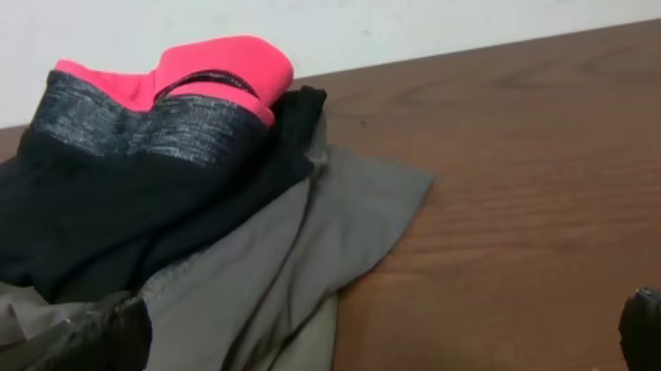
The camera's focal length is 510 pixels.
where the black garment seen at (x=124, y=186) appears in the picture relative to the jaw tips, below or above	above
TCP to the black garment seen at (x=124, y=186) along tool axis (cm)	12
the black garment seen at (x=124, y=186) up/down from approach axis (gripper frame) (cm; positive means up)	-5
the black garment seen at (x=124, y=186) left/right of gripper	left
